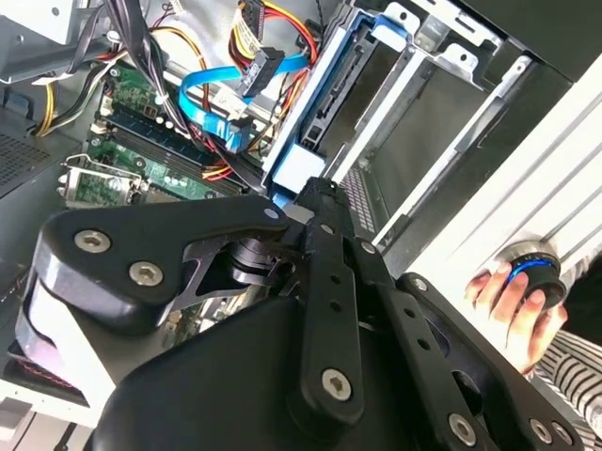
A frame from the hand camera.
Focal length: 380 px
### Which is farther away in this picture, point (564,243) or point (232,238)?
point (564,243)

### Which is farther away in this picture, point (457,287) or point (518,32)?
point (457,287)

### Which is farther away in this picture, point (427,78) or point (372,290)?
point (427,78)

